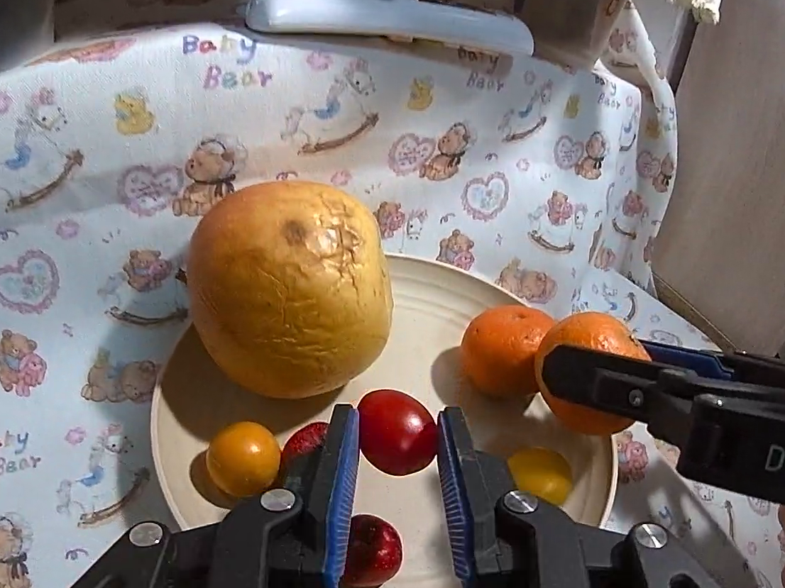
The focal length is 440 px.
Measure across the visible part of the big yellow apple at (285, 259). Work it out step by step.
Physical size ≈ 8.0 cm
Endpoints: (275, 180), (304, 397)
Apparent size = √((304 - 275)² + (397 - 180)²) = 219 px
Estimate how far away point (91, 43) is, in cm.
11.9
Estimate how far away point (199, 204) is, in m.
0.172
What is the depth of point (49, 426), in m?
0.150
